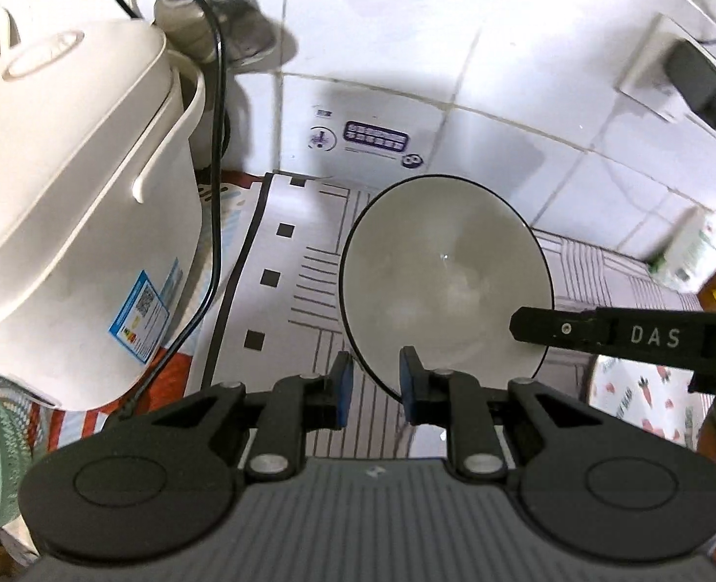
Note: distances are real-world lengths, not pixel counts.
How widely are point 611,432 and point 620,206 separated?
407 millimetres

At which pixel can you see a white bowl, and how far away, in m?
[442,284], 0.192 m

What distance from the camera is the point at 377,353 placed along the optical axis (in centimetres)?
16.2

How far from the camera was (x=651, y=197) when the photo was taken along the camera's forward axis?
0.322 m

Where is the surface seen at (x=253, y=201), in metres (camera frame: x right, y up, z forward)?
(-0.107, 0.089, 0.352)

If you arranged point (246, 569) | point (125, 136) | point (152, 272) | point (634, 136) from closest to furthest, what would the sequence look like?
point (246, 569), point (125, 136), point (152, 272), point (634, 136)

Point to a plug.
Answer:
(702, 83)

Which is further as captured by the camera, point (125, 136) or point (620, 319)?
point (125, 136)

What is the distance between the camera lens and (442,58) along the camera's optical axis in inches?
9.61

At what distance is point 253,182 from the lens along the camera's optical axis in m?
0.367

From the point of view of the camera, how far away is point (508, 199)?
371 millimetres

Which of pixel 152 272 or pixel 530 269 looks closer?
pixel 530 269

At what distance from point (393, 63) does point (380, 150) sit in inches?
3.75

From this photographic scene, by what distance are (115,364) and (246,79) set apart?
0.254 meters

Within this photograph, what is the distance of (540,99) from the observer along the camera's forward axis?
0.848 feet

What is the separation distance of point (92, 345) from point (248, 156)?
25.8cm

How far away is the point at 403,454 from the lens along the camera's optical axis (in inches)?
10.26

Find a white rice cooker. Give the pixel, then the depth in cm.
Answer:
(76, 215), 12.5 cm

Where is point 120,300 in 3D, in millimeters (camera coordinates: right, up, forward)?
(-138, -7, 179)

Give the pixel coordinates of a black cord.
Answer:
(217,166)

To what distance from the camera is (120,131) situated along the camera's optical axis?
139 millimetres
